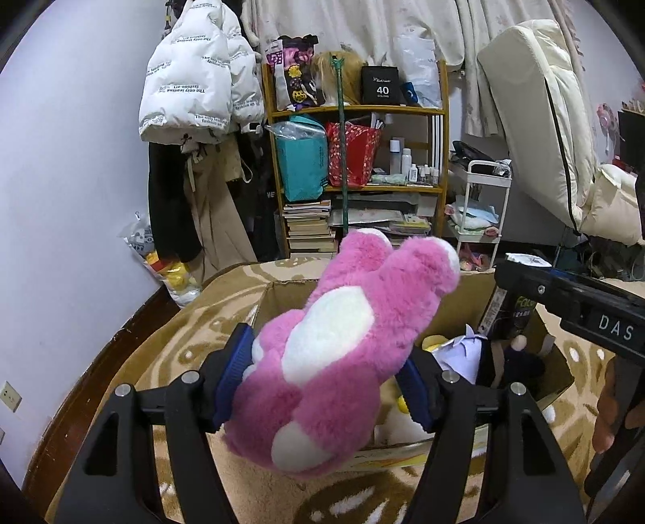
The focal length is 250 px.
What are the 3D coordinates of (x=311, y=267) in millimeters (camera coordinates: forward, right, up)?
(472, -15, -8)

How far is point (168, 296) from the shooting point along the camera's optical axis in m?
1.07

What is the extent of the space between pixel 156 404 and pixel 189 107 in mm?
690

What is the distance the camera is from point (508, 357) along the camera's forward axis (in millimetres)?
143

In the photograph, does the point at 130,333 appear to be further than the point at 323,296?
Yes

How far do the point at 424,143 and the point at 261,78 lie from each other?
0.77 m

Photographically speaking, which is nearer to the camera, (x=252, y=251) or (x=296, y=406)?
(x=296, y=406)

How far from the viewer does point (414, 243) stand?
0.09m

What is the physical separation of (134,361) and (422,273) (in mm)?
462

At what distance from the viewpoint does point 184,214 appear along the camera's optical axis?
32.21 inches

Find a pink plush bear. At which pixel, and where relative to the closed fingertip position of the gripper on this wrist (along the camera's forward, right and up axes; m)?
(342,342), offset (-0.052, 0.008, 0.009)

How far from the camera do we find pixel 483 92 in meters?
0.73

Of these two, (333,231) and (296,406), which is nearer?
(296,406)

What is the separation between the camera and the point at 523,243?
1159 mm

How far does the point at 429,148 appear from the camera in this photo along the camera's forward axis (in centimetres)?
100.1

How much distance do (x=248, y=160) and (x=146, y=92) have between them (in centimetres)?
58.9

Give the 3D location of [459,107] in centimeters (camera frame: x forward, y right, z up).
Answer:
(88.8, 67.9, 75.5)

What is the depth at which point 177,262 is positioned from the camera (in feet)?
2.92

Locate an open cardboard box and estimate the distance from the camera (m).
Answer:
[278,294], 0.226 m
